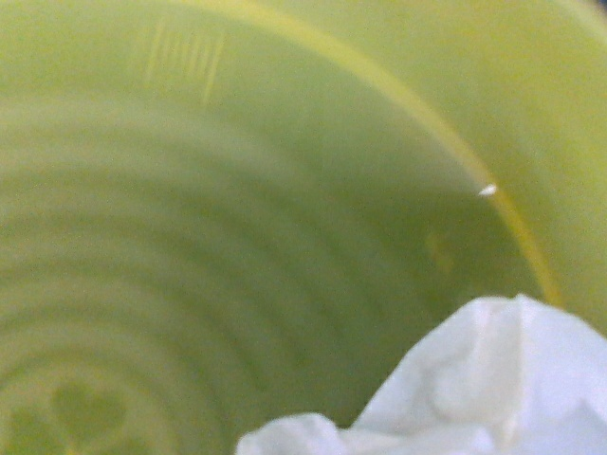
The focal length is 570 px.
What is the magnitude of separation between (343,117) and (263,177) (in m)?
0.015

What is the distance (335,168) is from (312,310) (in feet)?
0.072

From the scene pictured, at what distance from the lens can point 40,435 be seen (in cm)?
8.9

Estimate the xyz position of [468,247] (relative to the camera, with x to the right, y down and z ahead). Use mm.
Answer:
(24, 3, 87)

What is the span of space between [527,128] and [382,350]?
0.126 ft

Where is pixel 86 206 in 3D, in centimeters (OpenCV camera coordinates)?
(-3.4, -0.3, 8.9)

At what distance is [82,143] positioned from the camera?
0.089 metres

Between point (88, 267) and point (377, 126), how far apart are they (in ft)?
0.161

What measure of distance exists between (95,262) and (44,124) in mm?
23

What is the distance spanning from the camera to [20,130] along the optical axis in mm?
90

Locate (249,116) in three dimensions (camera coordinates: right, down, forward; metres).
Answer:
(-0.008, -0.017, 0.088)

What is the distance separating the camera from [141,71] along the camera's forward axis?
8.9 cm

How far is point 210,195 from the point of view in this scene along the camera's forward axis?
8.8cm

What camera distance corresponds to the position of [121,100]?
8.9 centimetres

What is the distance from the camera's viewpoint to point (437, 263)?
8.7cm

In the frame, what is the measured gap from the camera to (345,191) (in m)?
0.088

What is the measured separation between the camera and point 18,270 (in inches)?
3.53
